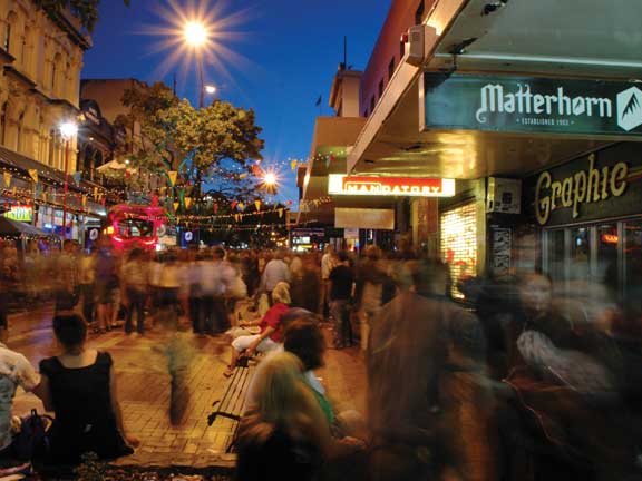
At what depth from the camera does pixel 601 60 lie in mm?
5331

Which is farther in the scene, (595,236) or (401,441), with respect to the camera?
(595,236)

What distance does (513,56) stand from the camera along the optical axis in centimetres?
527

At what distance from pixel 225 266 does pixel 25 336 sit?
4383 mm

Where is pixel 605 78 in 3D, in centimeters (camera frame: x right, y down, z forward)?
(299, -170, 549)

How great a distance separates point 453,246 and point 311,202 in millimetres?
6698

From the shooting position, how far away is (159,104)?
30.1 metres

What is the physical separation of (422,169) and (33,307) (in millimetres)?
12246

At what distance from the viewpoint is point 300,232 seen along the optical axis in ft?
99.5

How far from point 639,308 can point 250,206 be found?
34250 millimetres

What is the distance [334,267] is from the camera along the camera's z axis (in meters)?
10.1

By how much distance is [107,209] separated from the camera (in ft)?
103

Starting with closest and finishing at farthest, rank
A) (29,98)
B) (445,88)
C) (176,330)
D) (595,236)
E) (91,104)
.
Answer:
(445,88) → (176,330) → (595,236) → (29,98) → (91,104)

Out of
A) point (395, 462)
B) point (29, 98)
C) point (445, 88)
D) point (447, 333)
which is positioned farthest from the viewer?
point (29, 98)

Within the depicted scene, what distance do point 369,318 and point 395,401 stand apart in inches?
212

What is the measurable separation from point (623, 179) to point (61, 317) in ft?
25.2

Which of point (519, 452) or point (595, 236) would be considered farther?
point (595, 236)

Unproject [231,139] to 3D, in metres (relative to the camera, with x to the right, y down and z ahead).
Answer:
(-5.20, -5.84, 29.69)

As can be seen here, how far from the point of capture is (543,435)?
3.36 meters

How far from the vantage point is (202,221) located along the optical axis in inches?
1362

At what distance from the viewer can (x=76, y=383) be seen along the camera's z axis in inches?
154

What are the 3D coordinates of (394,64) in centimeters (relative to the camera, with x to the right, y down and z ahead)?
(238, -577, 1690)
